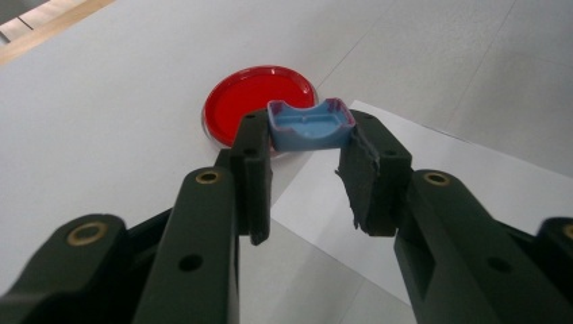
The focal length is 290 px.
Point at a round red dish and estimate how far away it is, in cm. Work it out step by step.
Position in the image: (260, 84)
Edges: (205, 122), (301, 76)
Size in pixels = sqrt((301 - 205)^2 + (122 - 76)^2) = 106 px
Actual size: about 7.4 cm
Depth = focal length * actual size / size in pixels = 290 * 7.4 / 106 = 20.2 cm
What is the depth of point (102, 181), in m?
0.194
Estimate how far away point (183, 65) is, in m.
0.258
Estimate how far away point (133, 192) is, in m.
0.186
